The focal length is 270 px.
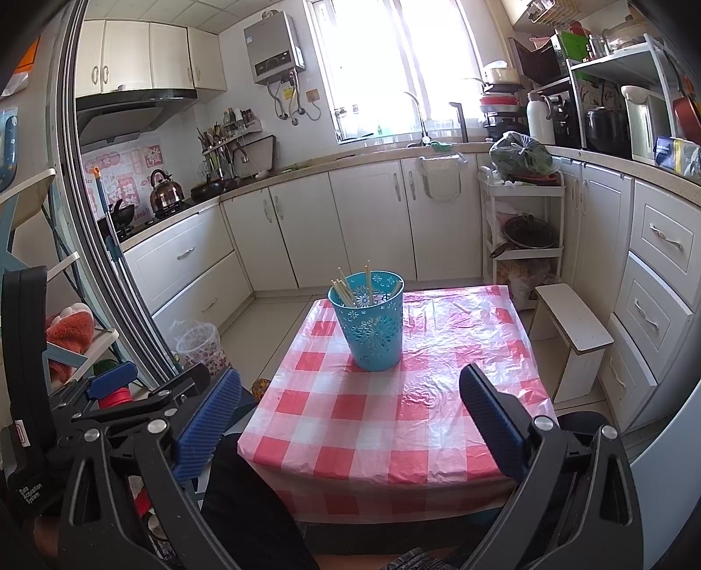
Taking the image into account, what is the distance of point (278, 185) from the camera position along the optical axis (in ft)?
4.467

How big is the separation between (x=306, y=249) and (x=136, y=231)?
3.241 ft

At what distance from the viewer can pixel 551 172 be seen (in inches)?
30.51

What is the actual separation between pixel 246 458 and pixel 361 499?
0.656 feet

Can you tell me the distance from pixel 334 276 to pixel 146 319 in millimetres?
1075

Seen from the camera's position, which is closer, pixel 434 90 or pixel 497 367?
pixel 497 367

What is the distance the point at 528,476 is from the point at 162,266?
57.34 inches

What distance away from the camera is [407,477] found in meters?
0.300

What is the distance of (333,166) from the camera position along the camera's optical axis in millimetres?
1247

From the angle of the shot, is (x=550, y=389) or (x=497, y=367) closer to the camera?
(x=497, y=367)

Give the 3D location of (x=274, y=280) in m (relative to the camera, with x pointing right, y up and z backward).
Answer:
(-0.506, 0.082, -1.717)

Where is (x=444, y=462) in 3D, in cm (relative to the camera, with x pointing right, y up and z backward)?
(12.9, -23.5, -30.6)

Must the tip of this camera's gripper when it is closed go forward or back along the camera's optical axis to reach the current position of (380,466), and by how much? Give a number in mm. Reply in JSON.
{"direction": "forward", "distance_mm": 197}

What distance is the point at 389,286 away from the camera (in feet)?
1.675

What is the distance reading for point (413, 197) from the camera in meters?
1.233

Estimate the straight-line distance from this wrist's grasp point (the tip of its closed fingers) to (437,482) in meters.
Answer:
0.289

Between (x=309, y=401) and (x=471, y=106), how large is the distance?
1.886 m

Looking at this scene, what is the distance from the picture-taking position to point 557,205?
2.943 feet

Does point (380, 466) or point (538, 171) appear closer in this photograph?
point (380, 466)

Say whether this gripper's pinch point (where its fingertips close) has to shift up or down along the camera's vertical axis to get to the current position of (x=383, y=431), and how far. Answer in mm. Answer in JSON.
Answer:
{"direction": "down", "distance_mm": 180}

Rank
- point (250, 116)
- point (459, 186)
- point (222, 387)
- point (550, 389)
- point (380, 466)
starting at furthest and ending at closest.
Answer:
point (250, 116) > point (459, 186) > point (550, 389) > point (380, 466) > point (222, 387)

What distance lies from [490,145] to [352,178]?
2.295 ft

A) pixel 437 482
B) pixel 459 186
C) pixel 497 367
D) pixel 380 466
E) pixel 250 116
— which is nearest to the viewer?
pixel 437 482

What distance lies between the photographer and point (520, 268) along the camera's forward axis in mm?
1041

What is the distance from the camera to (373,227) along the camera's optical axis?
137.0cm

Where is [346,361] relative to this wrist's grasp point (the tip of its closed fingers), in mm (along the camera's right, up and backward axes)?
(-12, -105, -416)

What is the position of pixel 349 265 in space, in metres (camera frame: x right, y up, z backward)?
(-0.013, 0.161, -1.527)
